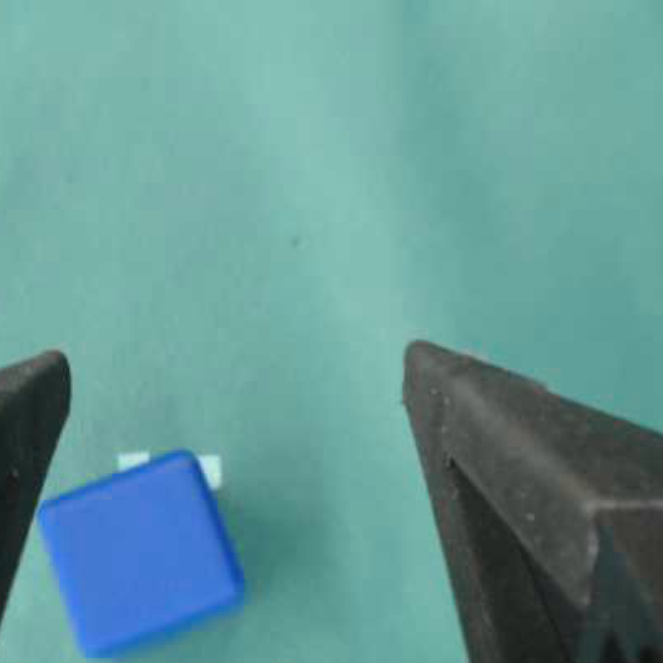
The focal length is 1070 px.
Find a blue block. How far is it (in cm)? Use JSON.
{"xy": [139, 546], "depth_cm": 24.7}
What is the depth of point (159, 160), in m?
0.32
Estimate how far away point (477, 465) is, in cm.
12.7
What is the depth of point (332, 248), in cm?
31.5
